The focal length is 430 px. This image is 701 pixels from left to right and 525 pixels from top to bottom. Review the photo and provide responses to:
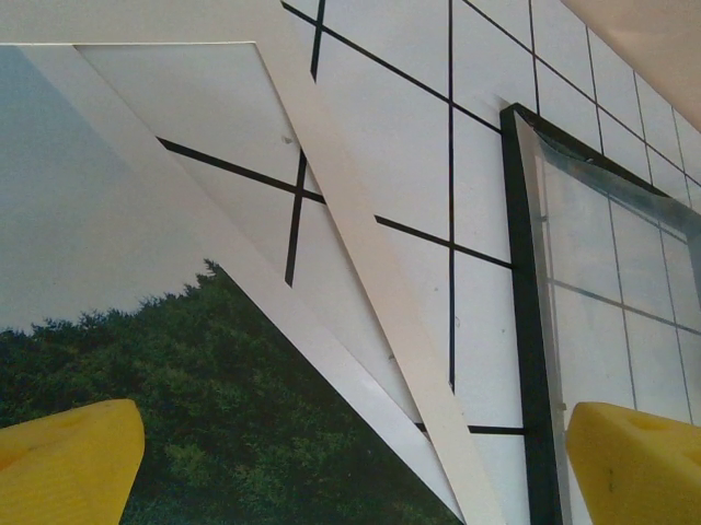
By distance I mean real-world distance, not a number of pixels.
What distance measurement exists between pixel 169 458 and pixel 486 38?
1.112 ft

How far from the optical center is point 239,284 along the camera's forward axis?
0.172m

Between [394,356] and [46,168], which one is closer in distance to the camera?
[46,168]

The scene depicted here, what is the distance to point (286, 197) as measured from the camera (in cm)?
19.5

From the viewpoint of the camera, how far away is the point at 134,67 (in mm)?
168

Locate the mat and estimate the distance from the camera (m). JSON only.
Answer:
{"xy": [362, 253], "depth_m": 0.211}

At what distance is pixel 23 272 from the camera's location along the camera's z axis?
0.133m

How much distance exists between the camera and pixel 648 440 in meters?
0.073

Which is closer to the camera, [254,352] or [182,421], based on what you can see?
[182,421]

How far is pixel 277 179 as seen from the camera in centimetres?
19.4

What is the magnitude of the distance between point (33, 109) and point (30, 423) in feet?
0.379

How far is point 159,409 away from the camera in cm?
14.6

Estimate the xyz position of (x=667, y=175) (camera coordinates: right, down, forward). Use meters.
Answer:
(0.357, -0.100, 0.479)

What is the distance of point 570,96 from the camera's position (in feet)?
1.260

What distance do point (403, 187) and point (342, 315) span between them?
84 millimetres

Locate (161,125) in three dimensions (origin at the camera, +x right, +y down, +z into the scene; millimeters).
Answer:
(-73, -55, 169)

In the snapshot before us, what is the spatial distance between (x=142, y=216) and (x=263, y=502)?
11.4cm

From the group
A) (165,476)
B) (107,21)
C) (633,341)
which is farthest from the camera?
(633,341)
